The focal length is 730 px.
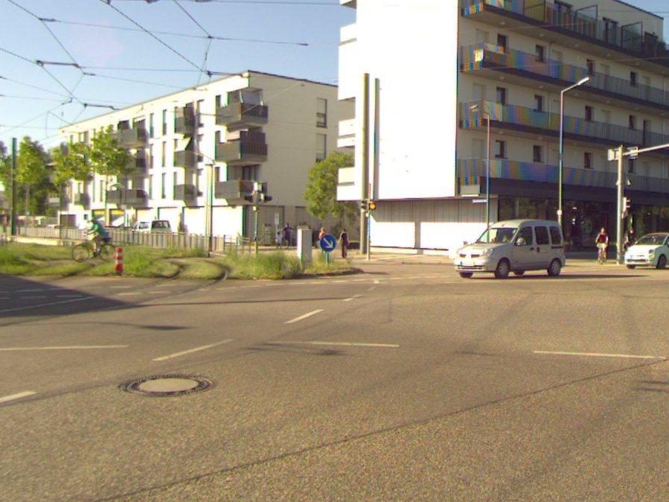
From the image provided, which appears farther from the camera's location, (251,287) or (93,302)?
(251,287)

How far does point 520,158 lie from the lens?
41604mm

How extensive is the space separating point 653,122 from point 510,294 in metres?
43.0

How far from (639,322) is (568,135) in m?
34.7

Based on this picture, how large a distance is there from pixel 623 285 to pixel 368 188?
3002 centimetres

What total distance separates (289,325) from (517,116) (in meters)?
34.6

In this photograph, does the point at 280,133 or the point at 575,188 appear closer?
the point at 575,188

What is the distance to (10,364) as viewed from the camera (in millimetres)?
7588

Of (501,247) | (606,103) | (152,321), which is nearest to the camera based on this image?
(152,321)

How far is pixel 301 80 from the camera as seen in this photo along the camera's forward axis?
61965mm

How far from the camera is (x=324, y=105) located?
6329 cm

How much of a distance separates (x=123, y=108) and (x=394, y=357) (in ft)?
254

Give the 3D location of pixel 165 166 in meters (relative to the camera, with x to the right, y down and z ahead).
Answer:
(-15.41, -7.63, 71.49)

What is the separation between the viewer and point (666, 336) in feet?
28.6

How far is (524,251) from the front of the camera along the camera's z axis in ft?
71.6

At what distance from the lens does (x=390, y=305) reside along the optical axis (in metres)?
11.3

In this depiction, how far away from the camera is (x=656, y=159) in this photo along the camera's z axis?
50.1 meters

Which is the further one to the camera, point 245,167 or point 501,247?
point 245,167

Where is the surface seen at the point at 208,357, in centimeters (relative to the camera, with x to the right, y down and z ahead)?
(-121, 101, 756)

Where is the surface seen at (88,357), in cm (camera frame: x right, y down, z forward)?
(-240, 102, 779)

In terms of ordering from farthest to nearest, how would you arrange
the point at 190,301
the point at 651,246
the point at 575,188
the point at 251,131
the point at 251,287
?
the point at 251,131 → the point at 575,188 → the point at 651,246 → the point at 251,287 → the point at 190,301

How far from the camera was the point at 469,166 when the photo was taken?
39678mm

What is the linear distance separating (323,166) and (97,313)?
39130mm
